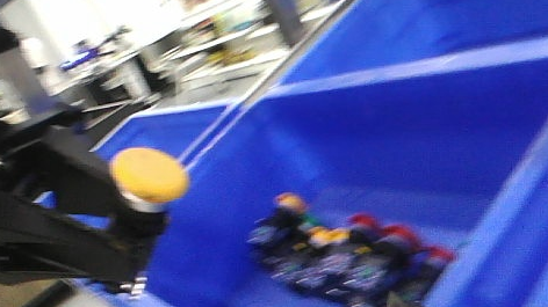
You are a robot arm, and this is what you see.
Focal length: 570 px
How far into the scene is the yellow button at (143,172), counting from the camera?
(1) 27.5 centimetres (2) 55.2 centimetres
(1) 27.5 centimetres
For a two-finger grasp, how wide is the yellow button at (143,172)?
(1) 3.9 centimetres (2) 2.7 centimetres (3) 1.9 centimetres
(1) 3.9 centimetres
